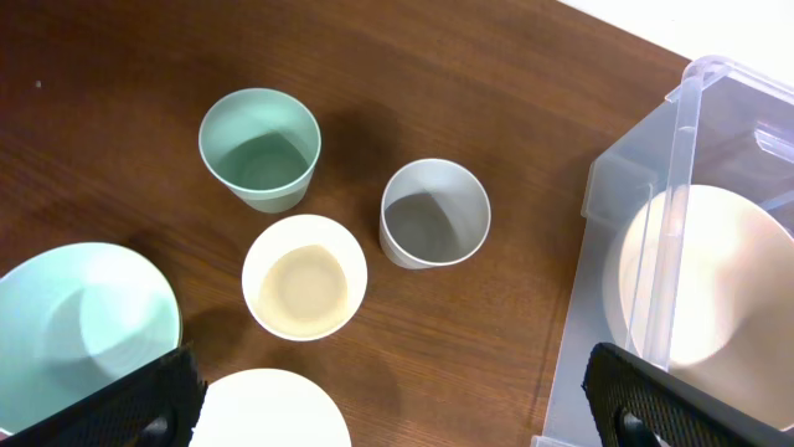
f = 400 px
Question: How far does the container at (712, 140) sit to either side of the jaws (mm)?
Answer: 276 millimeters right

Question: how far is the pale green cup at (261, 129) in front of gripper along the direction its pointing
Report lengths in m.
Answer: 0.243 meters

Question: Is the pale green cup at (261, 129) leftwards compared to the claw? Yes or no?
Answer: yes

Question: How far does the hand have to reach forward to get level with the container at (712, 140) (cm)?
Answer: 27.6 centimeters

